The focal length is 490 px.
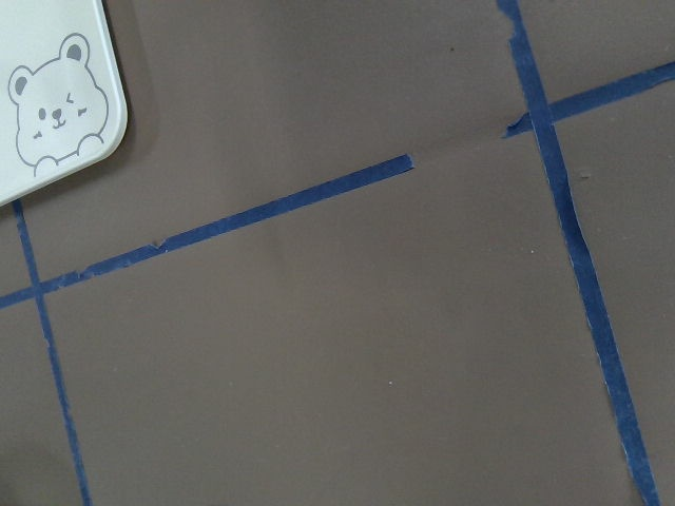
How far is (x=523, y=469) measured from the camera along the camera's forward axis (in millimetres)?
269

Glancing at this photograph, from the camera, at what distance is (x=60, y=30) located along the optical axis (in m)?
0.375

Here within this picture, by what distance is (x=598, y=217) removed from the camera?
25.0cm

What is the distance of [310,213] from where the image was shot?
1.011 feet

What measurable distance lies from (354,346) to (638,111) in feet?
0.651

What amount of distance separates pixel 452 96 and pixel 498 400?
17.2 cm

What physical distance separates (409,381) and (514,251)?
9.7cm

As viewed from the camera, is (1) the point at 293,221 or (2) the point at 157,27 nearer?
(1) the point at 293,221

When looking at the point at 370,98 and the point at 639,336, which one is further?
the point at 370,98

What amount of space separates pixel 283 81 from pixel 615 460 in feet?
0.941

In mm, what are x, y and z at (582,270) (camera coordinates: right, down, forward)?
(127, 10, 254)

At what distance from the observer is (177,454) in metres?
0.355

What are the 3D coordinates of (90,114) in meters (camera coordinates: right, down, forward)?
(-0.187, -0.103, 0.366)

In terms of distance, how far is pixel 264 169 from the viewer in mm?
319

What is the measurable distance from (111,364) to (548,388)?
30.9 centimetres

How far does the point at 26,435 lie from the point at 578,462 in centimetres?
42.5

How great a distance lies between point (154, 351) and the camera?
0.359m

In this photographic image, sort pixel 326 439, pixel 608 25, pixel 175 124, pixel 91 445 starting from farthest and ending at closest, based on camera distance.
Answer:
pixel 91 445 → pixel 175 124 → pixel 326 439 → pixel 608 25

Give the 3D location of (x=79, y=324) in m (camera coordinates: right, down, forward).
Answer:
(-0.205, 0.057, 0.385)

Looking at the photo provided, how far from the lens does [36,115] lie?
38.8 cm

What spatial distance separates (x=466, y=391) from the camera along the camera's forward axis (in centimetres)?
27.8

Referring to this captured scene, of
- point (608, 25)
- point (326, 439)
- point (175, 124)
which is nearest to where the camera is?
point (608, 25)
